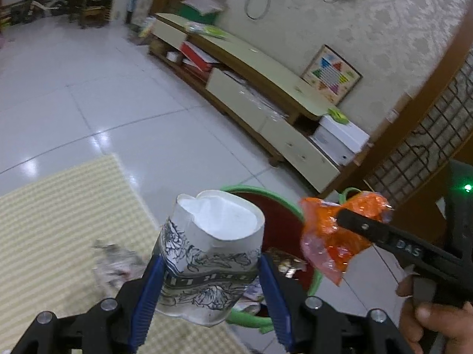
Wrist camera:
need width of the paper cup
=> 0.052 m wide.
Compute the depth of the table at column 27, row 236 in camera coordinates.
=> Roughly 0.258 m from the viewpoint.
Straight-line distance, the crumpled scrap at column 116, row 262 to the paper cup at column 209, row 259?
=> Around 0.180 m.
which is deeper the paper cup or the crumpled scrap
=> It's the crumpled scrap.
